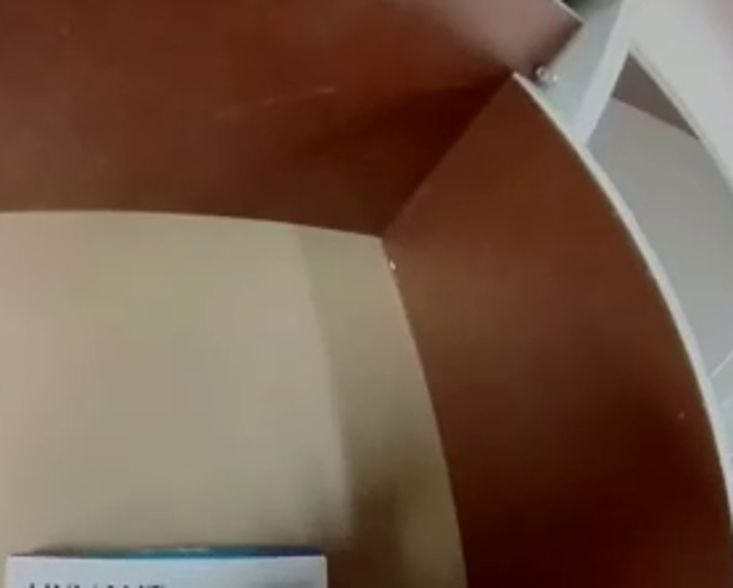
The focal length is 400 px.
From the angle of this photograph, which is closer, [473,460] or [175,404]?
[175,404]

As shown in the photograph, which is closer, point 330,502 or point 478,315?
point 330,502

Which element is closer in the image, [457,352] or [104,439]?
[104,439]

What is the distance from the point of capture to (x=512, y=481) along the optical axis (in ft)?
0.42

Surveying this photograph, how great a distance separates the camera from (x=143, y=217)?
5.97 inches

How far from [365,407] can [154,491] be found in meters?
0.08

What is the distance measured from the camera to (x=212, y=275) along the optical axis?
0.15 metres

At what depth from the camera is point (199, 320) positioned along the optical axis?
135 mm

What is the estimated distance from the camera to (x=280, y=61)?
12.9 centimetres

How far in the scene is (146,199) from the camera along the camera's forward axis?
15.0 centimetres

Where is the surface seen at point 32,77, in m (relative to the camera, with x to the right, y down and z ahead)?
(-0.091, -0.076, 0.094)

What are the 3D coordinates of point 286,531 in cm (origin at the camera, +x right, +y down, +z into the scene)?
(-2.1, 7.3, 10.8)

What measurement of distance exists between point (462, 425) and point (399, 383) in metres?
0.03

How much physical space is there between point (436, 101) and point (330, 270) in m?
0.08

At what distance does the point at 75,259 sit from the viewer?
0.12 meters

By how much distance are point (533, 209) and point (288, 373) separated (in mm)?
98

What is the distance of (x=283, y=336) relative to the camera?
149 millimetres

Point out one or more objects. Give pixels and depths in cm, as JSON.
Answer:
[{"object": "desk drawer", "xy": [30, 383], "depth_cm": 9.2}]
